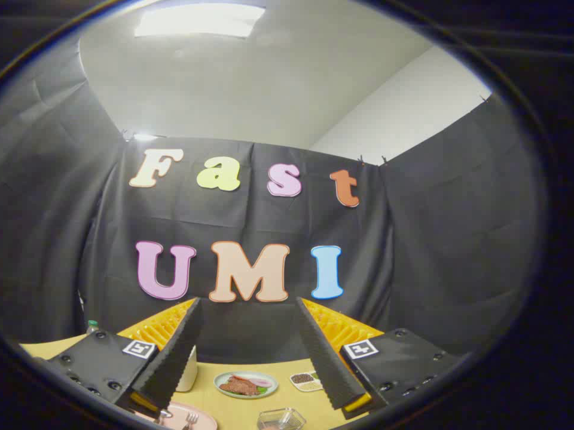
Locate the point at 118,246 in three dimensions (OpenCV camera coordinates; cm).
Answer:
(-80.4, 17.3, 67.6)

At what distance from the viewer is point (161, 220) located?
789mm

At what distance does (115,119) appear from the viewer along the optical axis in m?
1.54

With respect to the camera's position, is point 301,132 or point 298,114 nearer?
point 298,114

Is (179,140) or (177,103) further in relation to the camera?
(177,103)

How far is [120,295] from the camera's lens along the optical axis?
0.58 metres

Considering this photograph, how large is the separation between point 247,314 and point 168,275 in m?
0.40

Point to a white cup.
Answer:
(188,376)

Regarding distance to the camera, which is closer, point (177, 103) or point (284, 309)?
point (284, 309)

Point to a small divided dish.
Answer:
[306, 381]

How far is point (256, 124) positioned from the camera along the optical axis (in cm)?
212.0

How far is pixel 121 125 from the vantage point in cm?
167.8

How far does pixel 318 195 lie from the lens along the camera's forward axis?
1.01 m

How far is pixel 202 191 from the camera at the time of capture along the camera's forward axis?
89.3 centimetres

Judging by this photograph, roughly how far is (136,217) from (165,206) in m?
0.18

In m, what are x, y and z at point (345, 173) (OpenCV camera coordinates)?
(0.352, -0.279, 1.099)

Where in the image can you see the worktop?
(239, 412)

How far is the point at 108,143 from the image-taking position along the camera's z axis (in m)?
0.76

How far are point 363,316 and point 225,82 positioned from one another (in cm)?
245.4

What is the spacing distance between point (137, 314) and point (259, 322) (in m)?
0.57

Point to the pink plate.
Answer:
(204, 420)
